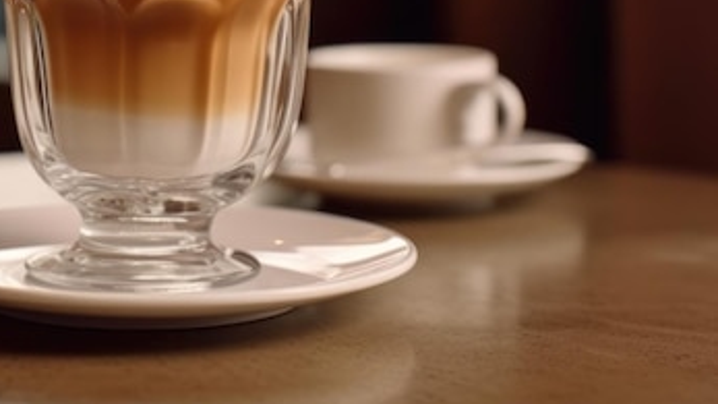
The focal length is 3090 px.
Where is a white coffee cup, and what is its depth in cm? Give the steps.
Pixel: (406, 100)
Edge pixels: (305, 102), (522, 100)
Size in pixels = √((522 − 305)² + (102 − 100)²) = 217 px
Actual size ≈ 7.7 cm
Depth = focal length × actual size ÷ size in pixels = 3090 × 7.7 ÷ 217 = 109.6 cm
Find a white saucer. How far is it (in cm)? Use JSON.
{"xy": [249, 228], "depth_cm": 93.5}
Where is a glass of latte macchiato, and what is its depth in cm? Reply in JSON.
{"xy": [154, 21], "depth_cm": 85.7}
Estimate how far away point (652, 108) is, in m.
1.37
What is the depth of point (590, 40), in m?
1.45
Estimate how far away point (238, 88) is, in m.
0.87
